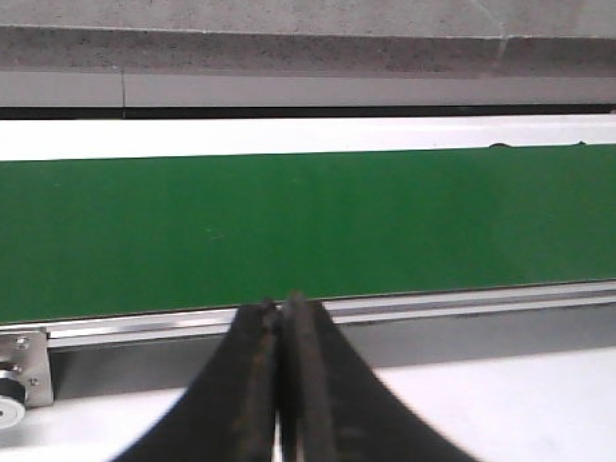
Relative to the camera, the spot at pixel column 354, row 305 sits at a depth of 40.0 cm.
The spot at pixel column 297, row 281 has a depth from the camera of 40.3 cm.
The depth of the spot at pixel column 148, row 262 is 39.8 cm.
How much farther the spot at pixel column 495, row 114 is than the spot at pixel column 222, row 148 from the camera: 11.6 cm.
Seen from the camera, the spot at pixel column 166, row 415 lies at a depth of 7.9 cm.
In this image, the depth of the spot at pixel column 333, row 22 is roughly 63.5 cm.
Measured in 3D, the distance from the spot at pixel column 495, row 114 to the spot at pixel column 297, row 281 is 42.4 cm.
